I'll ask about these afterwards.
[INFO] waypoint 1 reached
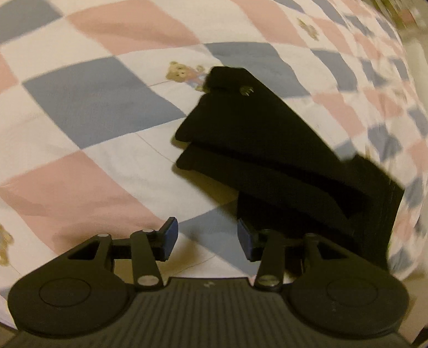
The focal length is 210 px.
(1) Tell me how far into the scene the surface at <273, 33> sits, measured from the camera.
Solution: The z-distance from the camera to the surface at <273, 33> is 12.9 inches.
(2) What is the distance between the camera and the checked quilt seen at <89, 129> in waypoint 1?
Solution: The camera is separated from the checked quilt seen at <89, 129> in waypoint 1 by 7.9 inches.
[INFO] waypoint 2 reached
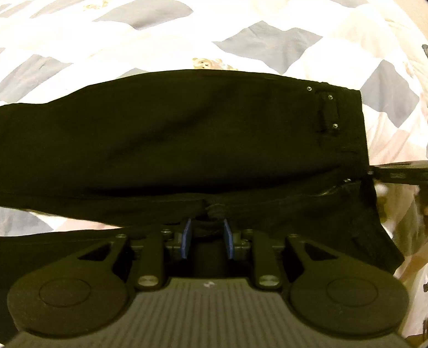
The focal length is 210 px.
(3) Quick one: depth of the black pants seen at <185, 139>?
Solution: The black pants seen at <185, 139> sit 8.7 inches from the camera.
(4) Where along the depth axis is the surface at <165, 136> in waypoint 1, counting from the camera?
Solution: The photo places the surface at <165, 136> in waypoint 1 at a depth of 9.3 inches.
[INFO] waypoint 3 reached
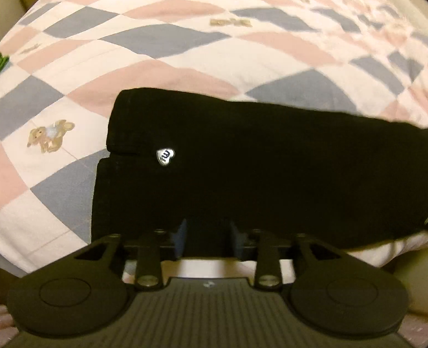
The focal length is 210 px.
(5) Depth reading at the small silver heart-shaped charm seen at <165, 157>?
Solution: In camera coordinates, the small silver heart-shaped charm seen at <165, 157> has a depth of 7.2 inches.
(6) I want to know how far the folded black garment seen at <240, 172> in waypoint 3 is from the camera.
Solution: The z-distance from the camera to the folded black garment seen at <240, 172> in waypoint 3 is 7.5 inches.
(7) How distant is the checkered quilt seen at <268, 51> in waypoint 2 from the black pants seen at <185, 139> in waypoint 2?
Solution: Going straight from the black pants seen at <185, 139> in waypoint 2 to the checkered quilt seen at <268, 51> in waypoint 2 covers 9.7 inches.
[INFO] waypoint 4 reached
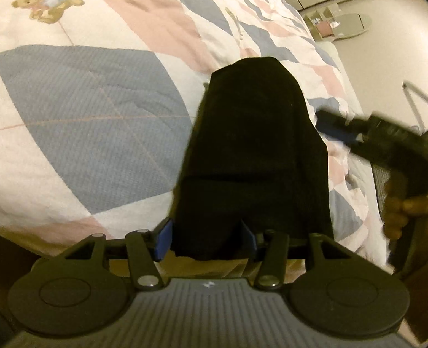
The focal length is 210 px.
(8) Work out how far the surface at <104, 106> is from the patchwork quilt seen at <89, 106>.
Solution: The actual distance between the surface at <104, 106> and the patchwork quilt seen at <89, 106> is close to 0.4 inches.
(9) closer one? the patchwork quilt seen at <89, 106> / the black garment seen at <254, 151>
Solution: The patchwork quilt seen at <89, 106> and the black garment seen at <254, 151> differ in depth, and the closer of them is the patchwork quilt.
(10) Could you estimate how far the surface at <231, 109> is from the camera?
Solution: The distance between the lens and the surface at <231, 109> is 6.7 inches.
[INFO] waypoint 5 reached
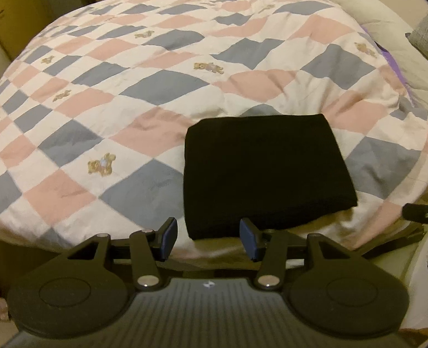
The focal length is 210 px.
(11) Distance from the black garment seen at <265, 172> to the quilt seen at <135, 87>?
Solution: The distance of the quilt seen at <135, 87> from the black garment seen at <265, 172> is about 15.2 inches.
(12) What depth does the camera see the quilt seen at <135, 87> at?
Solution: The camera sees the quilt seen at <135, 87> at a depth of 18.6 inches.
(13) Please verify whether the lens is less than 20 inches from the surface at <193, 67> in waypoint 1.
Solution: Yes.
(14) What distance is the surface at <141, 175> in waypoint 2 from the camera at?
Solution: Measured from the camera, the surface at <141, 175> in waypoint 2 is 8.0 inches away.
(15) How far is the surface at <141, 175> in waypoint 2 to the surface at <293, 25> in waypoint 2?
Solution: The distance of the surface at <141, 175> in waypoint 2 from the surface at <293, 25> in waypoint 2 is about 15.9 inches.
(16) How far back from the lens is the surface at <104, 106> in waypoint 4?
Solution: The surface at <104, 106> in waypoint 4 is at a depth of 4.9 inches.
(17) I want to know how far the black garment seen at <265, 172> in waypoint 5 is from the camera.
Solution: The black garment seen at <265, 172> in waypoint 5 is at a depth of 13.2 inches.
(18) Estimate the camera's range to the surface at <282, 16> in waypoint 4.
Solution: Looking through the camera, the surface at <282, 16> in waypoint 4 is about 25.6 inches away.
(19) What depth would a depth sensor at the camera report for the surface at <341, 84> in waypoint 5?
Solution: The surface at <341, 84> in waypoint 5 sits 15.3 inches from the camera.
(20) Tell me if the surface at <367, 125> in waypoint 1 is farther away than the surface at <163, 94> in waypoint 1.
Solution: Yes.
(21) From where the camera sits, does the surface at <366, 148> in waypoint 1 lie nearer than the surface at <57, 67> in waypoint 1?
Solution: No.
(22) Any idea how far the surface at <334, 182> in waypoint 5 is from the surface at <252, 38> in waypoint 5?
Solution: Measured in 3D, the distance from the surface at <334, 182> in waypoint 5 to the surface at <252, 38> in waypoint 5 is 19.5 inches.
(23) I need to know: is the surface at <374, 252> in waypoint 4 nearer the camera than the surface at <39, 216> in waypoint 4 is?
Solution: No.
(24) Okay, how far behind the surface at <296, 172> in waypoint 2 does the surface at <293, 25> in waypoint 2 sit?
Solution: Measured from the camera, the surface at <293, 25> in waypoint 2 sits behind the surface at <296, 172> in waypoint 2 by 3.1 inches.
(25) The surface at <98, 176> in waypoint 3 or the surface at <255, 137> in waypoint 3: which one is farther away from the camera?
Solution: Between the surface at <98, 176> in waypoint 3 and the surface at <255, 137> in waypoint 3, the more distant from the lens is the surface at <255, 137> in waypoint 3.
